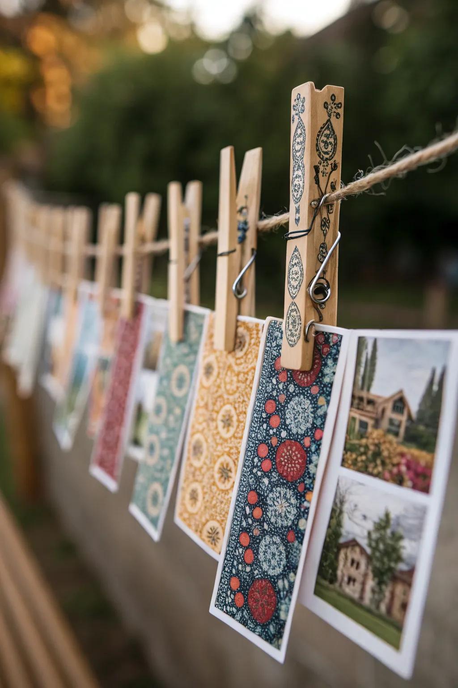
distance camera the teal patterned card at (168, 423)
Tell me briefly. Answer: The camera is 0.327 m from the teal patterned card at (168, 423).
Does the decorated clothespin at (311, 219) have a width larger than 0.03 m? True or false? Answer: False.
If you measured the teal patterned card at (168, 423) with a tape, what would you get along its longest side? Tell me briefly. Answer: Roughly 0.085 m at its longest.
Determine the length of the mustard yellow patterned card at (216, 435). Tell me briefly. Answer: I'd guess 0.077 m.
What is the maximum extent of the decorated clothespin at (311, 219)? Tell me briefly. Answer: 0.081 m.
